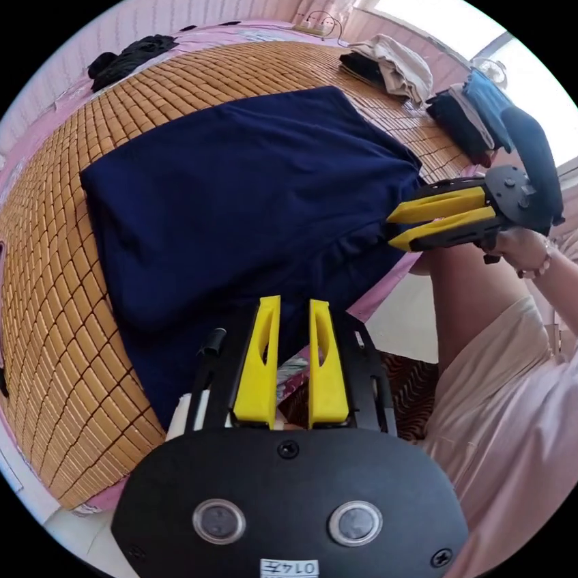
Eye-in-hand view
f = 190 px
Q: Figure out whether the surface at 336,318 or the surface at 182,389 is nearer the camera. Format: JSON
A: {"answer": "surface at 336,318"}
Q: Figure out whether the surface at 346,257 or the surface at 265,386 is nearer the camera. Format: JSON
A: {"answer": "surface at 265,386"}
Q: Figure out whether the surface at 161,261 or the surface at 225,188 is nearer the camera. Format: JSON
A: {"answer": "surface at 161,261"}
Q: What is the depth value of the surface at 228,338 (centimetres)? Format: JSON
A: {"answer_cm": 8.8}
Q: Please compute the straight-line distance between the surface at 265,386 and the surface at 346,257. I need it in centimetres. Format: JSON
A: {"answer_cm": 16.4}
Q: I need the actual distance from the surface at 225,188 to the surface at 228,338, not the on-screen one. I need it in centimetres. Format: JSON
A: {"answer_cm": 17.4}
